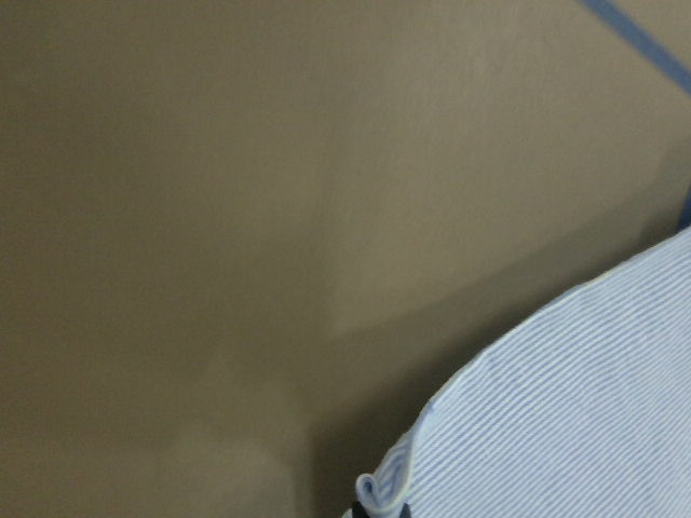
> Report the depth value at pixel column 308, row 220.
The depth is 181 mm.
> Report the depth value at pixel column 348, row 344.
The depth is 185 mm.
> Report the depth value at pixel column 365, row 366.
The depth is 188 mm.
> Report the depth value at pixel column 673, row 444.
The depth is 233 mm.
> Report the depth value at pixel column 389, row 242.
The depth is 191 mm.
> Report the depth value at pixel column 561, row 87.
The depth is 216 mm.
